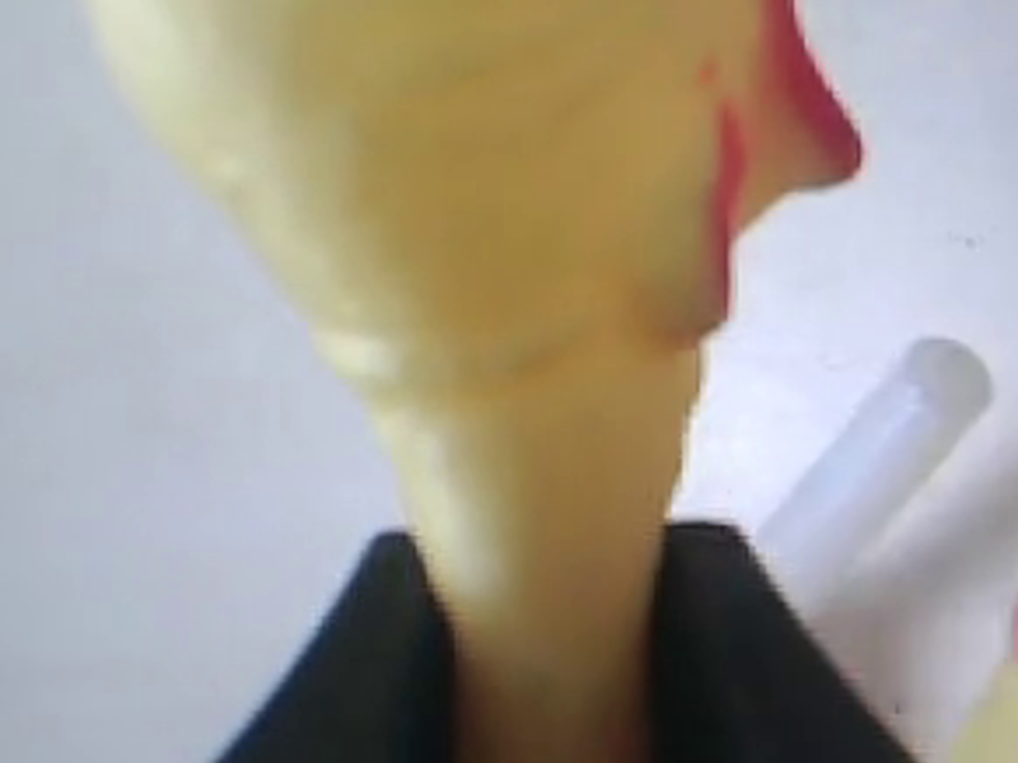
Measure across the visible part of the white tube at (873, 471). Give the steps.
Physical span ≈ 1.4 cm
Opposite edges: (836, 440), (909, 500)
Span in pixels = √((909 − 836)² + (500 − 440)²) = 94 px
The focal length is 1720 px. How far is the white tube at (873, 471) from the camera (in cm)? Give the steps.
Depth = focal length × physical span / span in pixels = 1720 × 1.4 / 94 = 25.6 cm
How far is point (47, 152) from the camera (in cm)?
49.4
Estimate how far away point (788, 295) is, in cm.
27.8
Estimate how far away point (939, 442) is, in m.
0.25
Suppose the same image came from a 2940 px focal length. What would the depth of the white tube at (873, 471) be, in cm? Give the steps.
Depth = focal length × physical span / span in pixels = 2940 × 1.4 / 94 = 43.8 cm
